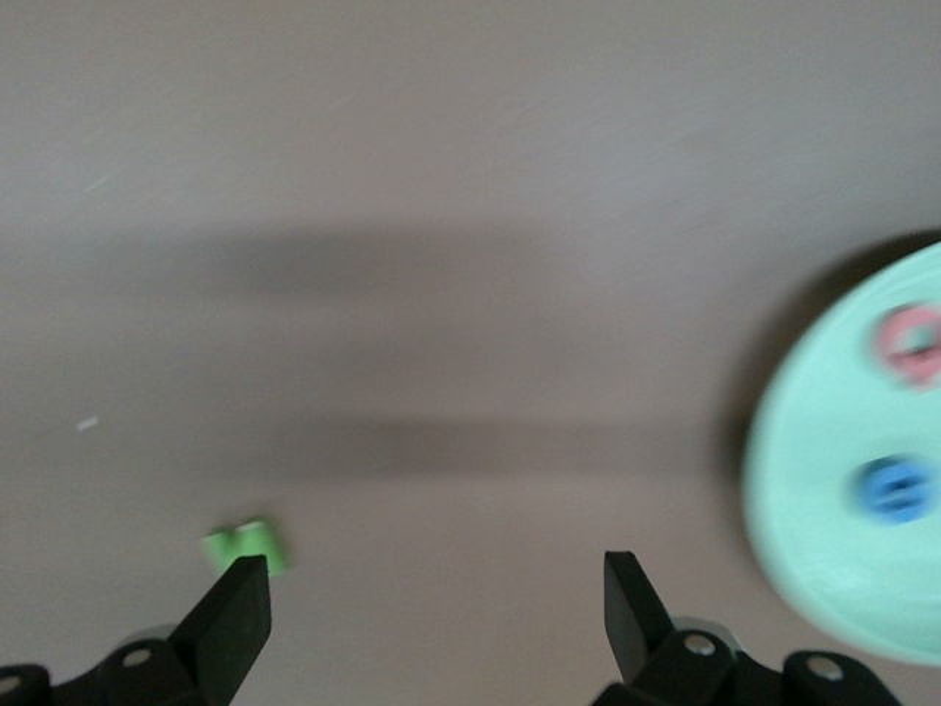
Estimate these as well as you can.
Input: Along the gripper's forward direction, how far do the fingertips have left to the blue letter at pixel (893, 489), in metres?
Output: 0.09 m
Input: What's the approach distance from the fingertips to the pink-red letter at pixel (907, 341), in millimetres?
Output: 88 mm
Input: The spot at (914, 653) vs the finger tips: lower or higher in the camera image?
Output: lower
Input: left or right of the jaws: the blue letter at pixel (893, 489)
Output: right
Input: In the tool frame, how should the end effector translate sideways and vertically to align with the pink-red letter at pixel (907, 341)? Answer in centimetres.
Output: 20 cm right, then 6 cm up
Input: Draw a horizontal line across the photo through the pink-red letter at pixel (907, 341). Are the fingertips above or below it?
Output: below
